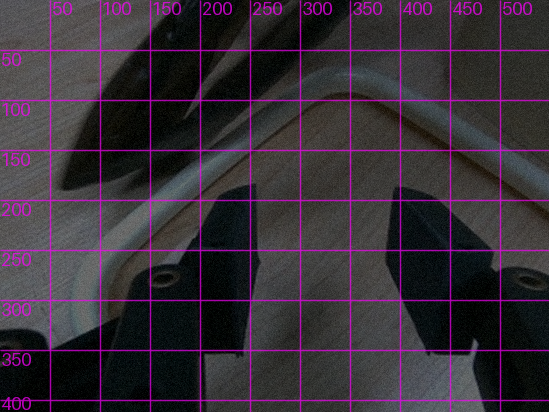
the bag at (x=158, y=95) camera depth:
13.3 centimetres
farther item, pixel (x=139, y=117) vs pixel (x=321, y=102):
Pixel (x=321, y=102)
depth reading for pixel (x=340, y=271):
14.1 centimetres
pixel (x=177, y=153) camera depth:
16.8 centimetres
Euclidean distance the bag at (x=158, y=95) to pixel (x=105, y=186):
5.3 centimetres
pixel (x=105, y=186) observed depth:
16.2 centimetres
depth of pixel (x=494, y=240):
14.4 centimetres
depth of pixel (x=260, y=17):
20.9 centimetres
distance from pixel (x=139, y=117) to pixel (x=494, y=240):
14.3 centimetres
